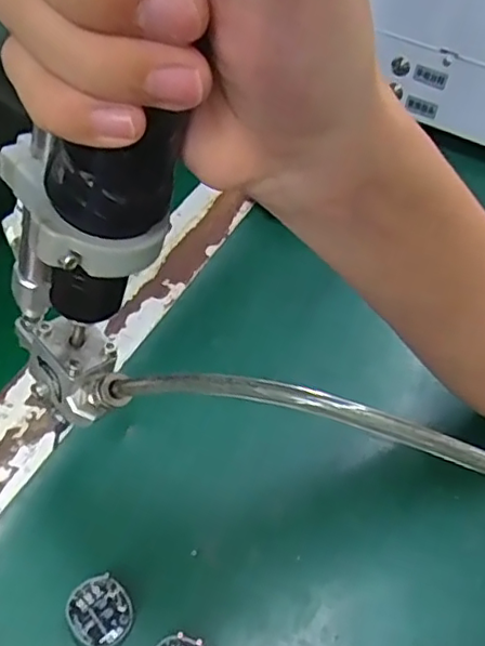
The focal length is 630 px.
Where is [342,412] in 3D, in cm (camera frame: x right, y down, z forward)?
(2.8, 2.5, 17.9)

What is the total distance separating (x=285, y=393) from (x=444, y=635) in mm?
181

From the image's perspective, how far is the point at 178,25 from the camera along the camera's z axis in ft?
0.391

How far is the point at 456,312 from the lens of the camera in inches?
9.33

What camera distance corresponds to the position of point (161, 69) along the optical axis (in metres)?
0.127

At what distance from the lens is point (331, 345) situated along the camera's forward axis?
0.385 metres

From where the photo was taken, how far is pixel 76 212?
166mm

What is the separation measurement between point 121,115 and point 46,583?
23.4 centimetres

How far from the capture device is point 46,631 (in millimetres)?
283

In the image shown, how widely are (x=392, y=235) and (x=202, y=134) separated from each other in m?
0.069

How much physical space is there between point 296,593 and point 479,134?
0.423 m

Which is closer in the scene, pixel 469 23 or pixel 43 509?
pixel 43 509

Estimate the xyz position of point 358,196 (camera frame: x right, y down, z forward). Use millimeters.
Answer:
(33, -36, 175)

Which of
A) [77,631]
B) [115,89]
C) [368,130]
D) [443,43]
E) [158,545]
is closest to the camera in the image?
[115,89]

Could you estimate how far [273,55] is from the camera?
12.0cm

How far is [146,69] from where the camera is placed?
0.413ft

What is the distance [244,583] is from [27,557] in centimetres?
10.0

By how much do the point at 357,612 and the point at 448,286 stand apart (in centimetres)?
16.5

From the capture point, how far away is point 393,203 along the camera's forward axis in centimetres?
18.2

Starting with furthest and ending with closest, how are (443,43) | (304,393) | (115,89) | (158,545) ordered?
1. (443,43)
2. (158,545)
3. (304,393)
4. (115,89)

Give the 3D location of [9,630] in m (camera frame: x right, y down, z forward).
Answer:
(-0.099, 0.131, 0.282)

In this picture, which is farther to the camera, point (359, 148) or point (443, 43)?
point (443, 43)

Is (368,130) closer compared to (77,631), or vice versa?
(368,130)
